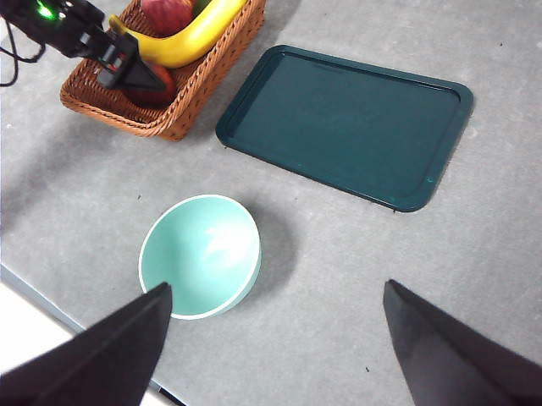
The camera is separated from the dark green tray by 438 mm.
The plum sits 493 mm from the camera.
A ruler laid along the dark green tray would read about 270 mm.
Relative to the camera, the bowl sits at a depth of 409 mm.
